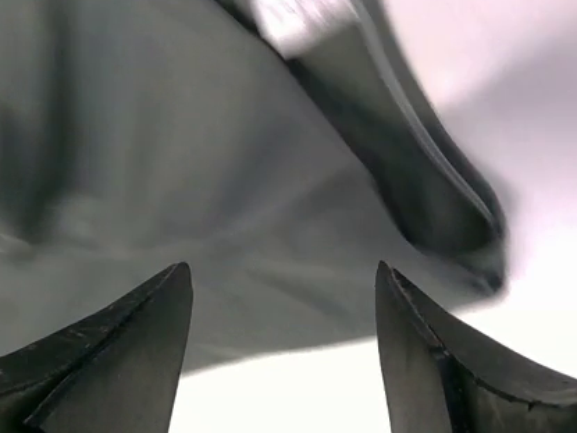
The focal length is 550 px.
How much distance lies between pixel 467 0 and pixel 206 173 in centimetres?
12.1

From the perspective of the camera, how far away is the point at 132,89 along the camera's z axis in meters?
0.23

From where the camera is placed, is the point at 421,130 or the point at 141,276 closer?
the point at 421,130

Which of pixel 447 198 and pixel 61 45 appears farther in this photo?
pixel 61 45

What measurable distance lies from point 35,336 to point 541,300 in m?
0.25

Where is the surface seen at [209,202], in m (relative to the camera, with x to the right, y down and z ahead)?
(-0.034, -0.006, 0.236)

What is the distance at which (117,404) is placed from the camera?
0.307 ft

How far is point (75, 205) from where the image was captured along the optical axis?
25.7 cm

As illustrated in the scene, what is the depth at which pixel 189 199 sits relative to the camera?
0.783 ft

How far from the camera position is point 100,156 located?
244mm

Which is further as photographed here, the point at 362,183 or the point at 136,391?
the point at 362,183

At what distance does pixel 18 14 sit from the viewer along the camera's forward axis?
0.23m

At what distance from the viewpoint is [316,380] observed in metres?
0.25

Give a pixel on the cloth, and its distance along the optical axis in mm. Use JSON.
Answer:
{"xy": [96, 158], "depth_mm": 245}

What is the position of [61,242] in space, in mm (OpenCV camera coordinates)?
(-109, 13, 265)

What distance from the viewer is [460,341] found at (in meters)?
0.09

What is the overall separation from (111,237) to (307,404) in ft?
0.40

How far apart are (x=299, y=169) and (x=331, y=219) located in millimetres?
24
